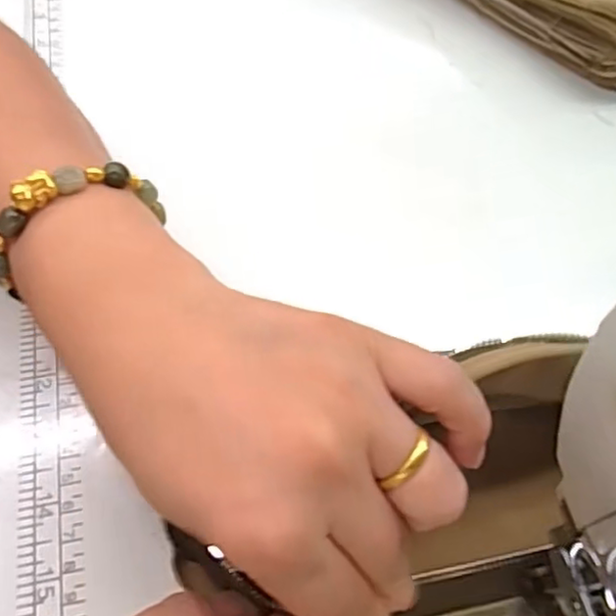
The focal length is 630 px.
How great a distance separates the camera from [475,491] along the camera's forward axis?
0.260 metres

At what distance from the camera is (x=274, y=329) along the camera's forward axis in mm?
196

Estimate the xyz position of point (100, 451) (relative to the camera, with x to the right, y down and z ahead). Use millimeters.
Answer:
(-82, 56, 252)

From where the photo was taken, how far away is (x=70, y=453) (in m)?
0.249

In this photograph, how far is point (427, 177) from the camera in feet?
1.253

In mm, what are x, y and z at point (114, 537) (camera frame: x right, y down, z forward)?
(-72, 84, 240)

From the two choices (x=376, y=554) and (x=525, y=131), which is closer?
(x=376, y=554)

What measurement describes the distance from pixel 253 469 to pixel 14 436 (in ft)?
0.430

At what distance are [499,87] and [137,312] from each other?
263 millimetres

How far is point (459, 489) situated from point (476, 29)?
0.291 metres

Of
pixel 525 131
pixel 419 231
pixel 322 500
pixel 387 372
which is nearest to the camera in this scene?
pixel 322 500

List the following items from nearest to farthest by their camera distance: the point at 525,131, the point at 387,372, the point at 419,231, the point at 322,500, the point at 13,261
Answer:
1. the point at 322,500
2. the point at 387,372
3. the point at 13,261
4. the point at 525,131
5. the point at 419,231

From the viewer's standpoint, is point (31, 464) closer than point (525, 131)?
Yes

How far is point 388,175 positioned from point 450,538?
0.708ft

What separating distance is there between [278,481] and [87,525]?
0.367 feet

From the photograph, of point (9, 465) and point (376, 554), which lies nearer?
point (376, 554)

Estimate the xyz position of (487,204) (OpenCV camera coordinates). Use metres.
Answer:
(0.104, -0.062, 0.376)

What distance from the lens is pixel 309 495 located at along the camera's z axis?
0.550ft

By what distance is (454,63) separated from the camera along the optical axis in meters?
0.369

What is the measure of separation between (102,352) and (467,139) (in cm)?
25.8

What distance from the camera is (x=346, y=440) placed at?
0.570ft

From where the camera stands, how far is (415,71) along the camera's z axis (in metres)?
0.376

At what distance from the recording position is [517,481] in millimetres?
263
